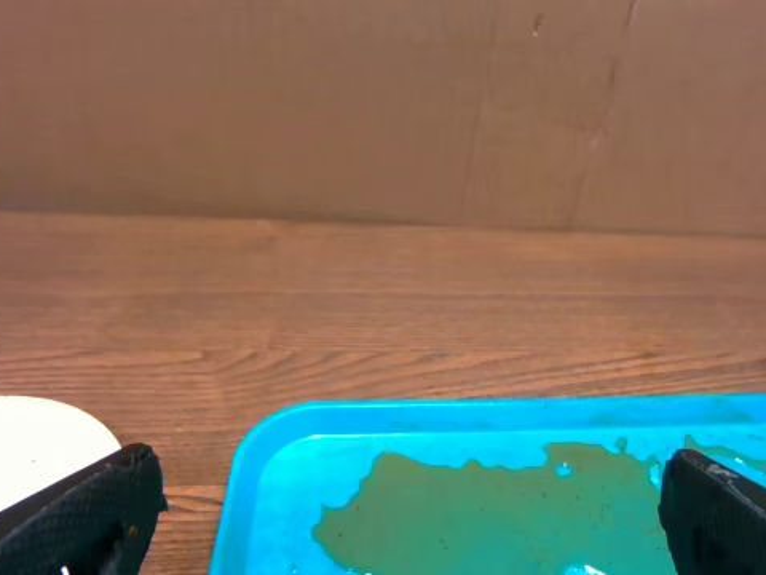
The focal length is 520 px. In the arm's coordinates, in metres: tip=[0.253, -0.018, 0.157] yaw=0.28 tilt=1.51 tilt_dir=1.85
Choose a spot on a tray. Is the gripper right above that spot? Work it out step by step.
Tray: pixel (305, 462)
Spot straight below the gripper: below the image
Offset right in the image ≈ -0.045 m
Offset up in the image ≈ 0.145 m
Image right, in the arm's axes = (cos(yaw), sin(yaw)) = (cos(0.28), sin(0.28)) = (0.961, 0.276)
Image up, in the arm's axes = (-sin(yaw), cos(yaw)) = (-0.276, 0.961)
Move = offset right × image right + offset up × image up = -0.045 × (0.961, 0.276) + 0.145 × (-0.276, 0.961) = (-0.083, 0.127) m
Target = tip + move = (0.253, -0.018) + (-0.083, 0.127) = (0.170, 0.109) m
Distance to move = √((-0.083)² + 0.127²) = 0.152 m
Lined up (within 0.02 m)? 0.152 ≥ 0.02, so no
